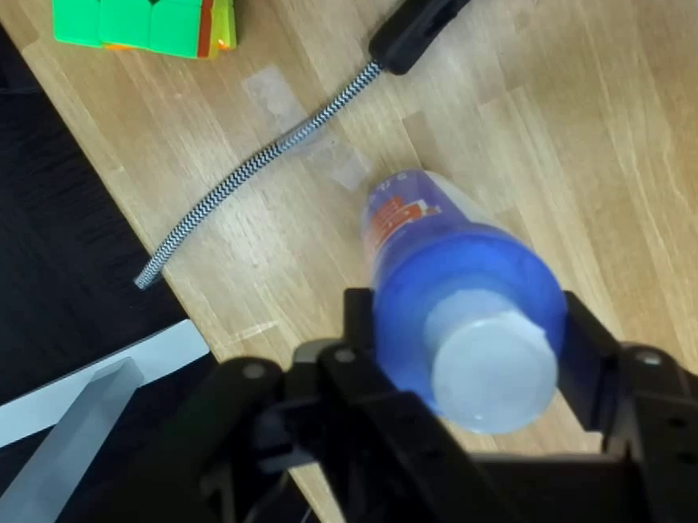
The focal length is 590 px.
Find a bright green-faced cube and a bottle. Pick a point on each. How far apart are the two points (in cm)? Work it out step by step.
Bright green-faced cube: at (77, 6), depth: about 20.9 cm
Bottle: at (469, 294), depth: about 14.1 cm
Difference in the image plane: about 16.0 cm
Depth difference = 20.9 - 14.1 = 6.8 cm
Straight-line distance = sqrt(difference in the image plane^2 + depth difference^2) = sqrt(16.0^2 + 6.8^2) = 17.4 cm
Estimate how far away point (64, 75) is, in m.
0.273
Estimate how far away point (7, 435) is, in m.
1.173
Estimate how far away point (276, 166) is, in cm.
28.8
